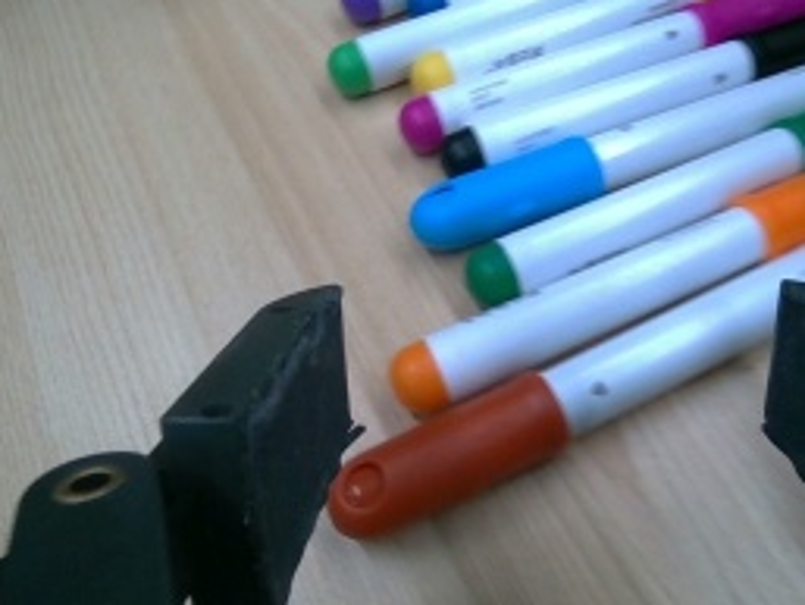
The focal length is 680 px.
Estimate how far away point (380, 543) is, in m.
0.13
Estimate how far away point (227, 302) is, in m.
0.16
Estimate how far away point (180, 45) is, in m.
0.21
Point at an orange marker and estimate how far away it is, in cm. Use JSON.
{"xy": [521, 333], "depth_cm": 14.3}
